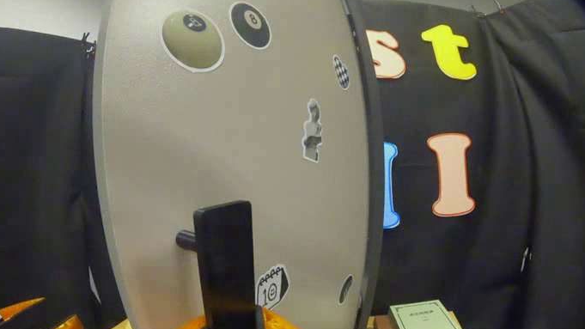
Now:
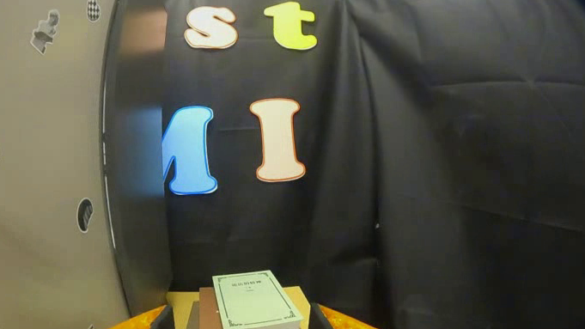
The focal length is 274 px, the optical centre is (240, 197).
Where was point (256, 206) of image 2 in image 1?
[426, 238]
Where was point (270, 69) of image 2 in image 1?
[441, 101]
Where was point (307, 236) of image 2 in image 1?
[466, 267]
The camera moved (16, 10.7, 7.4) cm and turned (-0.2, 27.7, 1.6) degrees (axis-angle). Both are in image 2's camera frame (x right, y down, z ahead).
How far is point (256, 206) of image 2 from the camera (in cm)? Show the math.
In image 1: (426, 238)
Lens distortion: too large to triangulate
Estimated depth: about 87.0 cm
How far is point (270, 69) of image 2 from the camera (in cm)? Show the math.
In image 1: (441, 101)
Lens distortion: too large to triangulate
Estimated depth: about 82.6 cm
